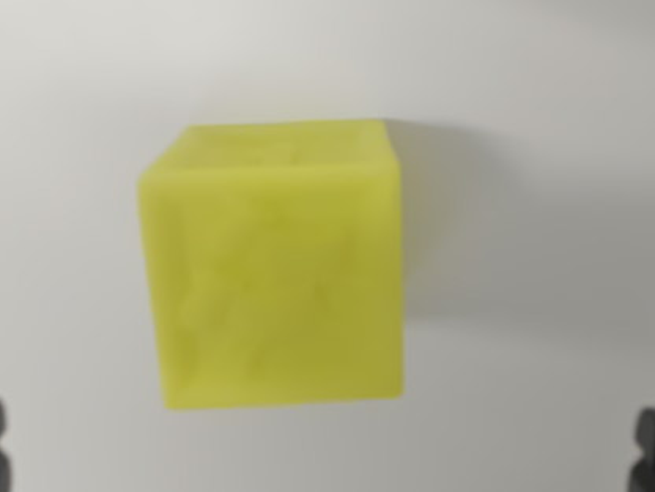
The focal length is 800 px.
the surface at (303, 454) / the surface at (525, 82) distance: 0.125 m
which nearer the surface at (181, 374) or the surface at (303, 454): the surface at (181, 374)
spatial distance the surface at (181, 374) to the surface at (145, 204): 0.038 m
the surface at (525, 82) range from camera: 0.207 m
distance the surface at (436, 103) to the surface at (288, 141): 0.047 m
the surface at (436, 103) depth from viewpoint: 0.209 m
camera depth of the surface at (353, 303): 0.168 m
